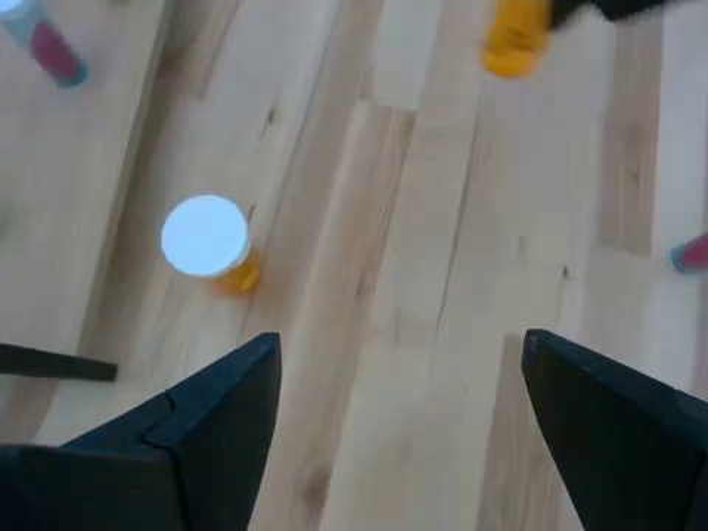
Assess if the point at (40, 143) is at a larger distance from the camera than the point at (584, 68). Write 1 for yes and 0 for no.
0
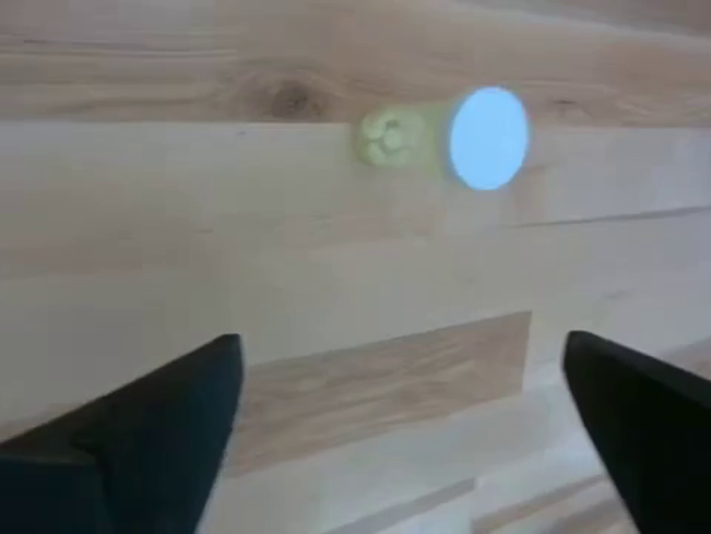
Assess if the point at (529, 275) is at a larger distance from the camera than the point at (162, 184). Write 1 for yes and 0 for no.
1
